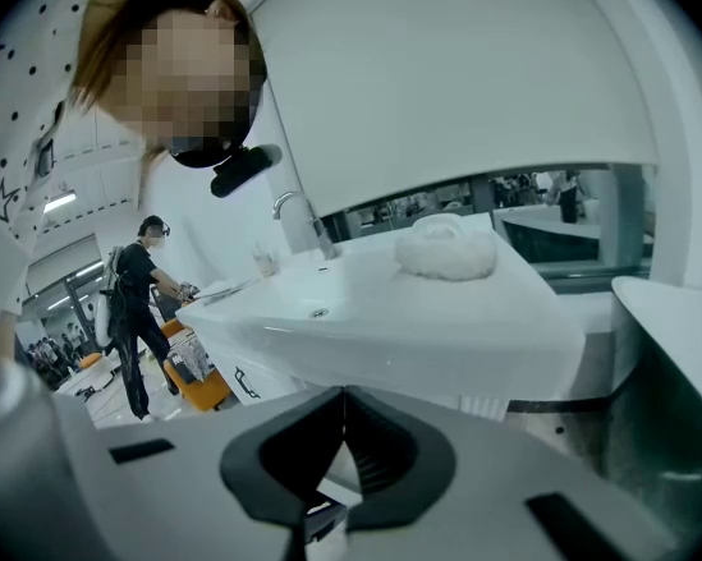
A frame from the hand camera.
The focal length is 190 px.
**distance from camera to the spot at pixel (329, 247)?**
25.2 in

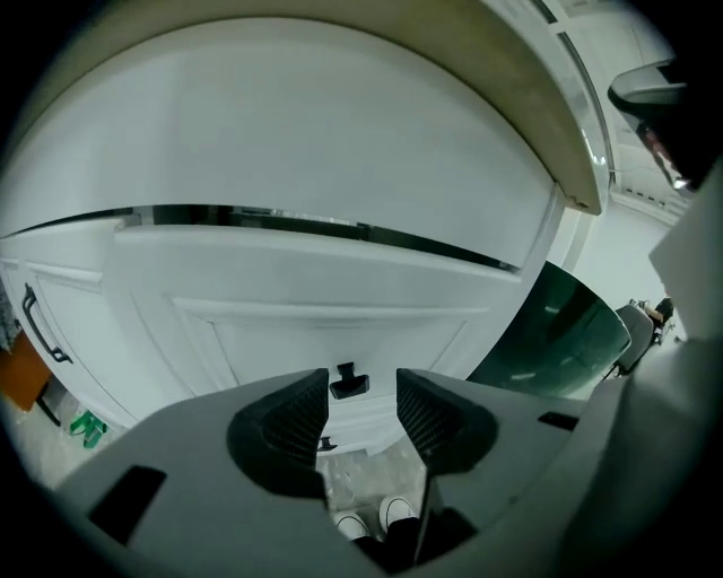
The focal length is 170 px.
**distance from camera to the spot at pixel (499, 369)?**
21.7 in

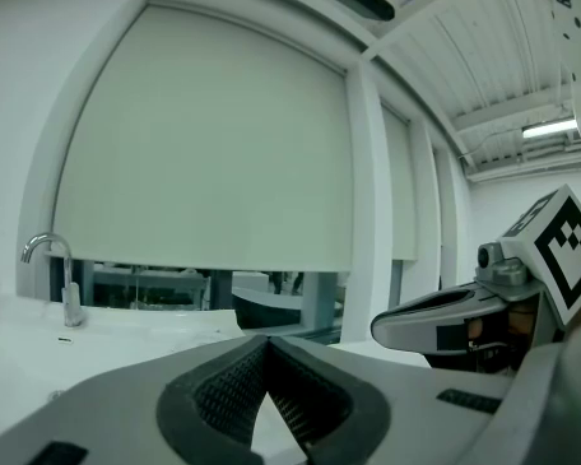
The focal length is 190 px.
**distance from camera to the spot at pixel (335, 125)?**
44.0 in

